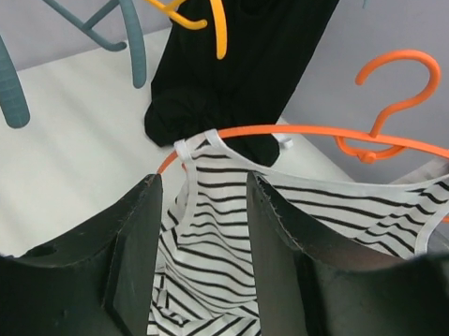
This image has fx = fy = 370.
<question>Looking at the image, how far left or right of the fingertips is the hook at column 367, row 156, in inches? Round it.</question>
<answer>6 in right</answer>
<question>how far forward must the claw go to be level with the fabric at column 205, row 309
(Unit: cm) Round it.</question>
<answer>6 cm</answer>
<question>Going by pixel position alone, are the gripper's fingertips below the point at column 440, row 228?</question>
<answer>no</answer>
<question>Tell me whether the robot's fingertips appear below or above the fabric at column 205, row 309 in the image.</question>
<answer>above</answer>
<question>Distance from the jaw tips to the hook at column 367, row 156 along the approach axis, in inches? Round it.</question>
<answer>4 in</answer>
